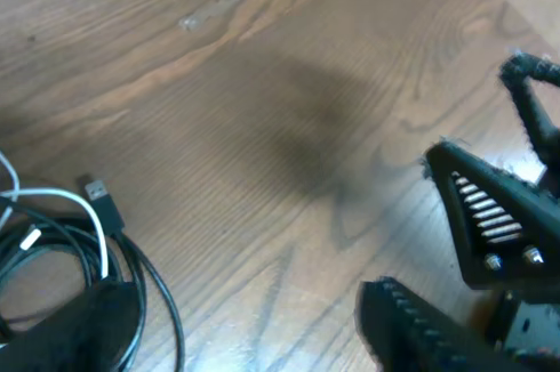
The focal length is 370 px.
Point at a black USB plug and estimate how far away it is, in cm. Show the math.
Pixel: (101, 199)
Edges: (91, 182), (117, 233)
Size in pixels = sqrt((117 - 91)^2 + (233 - 182)^2) = 57 px
Real size ≈ 4.2 cm
Depth = focal length * real size / size in pixels = 370 * 4.2 / 57 = 27.3 cm
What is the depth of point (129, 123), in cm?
31.1
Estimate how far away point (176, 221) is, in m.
0.298
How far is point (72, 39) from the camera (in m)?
0.318
